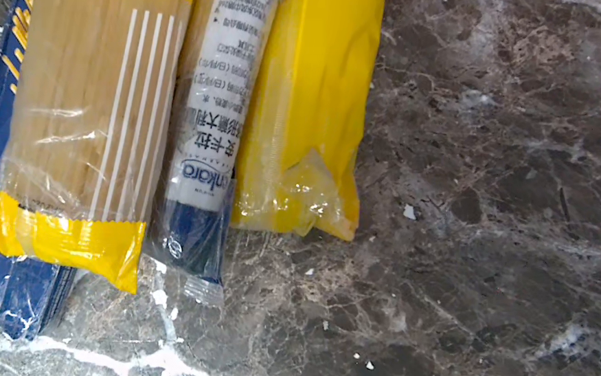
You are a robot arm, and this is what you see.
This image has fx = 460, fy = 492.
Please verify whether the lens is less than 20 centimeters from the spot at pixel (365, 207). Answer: No
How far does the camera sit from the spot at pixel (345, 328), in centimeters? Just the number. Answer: 27.1
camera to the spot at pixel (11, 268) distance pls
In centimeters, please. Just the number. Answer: 20.4
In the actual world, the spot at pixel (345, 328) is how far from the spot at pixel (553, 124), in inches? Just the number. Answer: 6.0
